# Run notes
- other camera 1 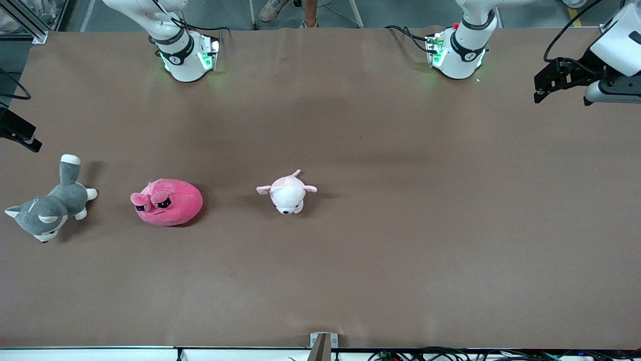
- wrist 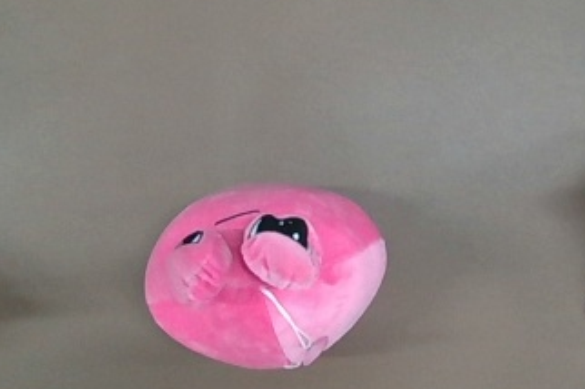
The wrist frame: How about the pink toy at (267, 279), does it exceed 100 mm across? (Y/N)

Y

